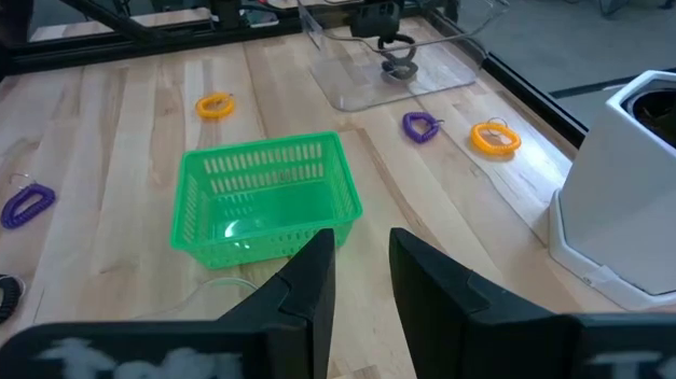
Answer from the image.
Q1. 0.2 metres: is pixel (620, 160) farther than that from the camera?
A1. Yes

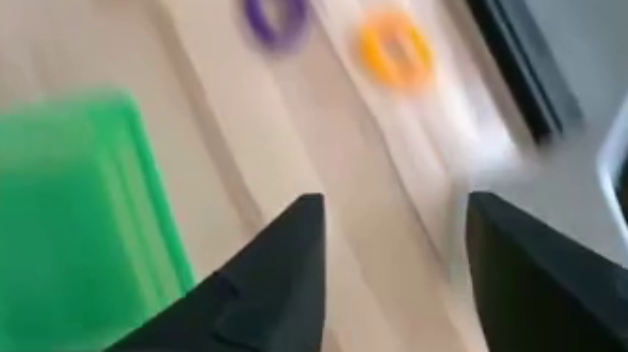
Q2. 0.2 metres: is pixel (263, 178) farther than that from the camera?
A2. Yes

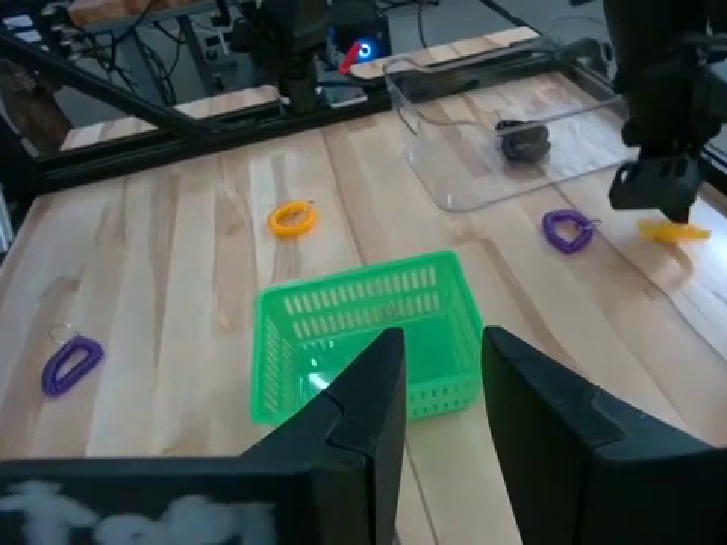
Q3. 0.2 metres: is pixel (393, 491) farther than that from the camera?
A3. No

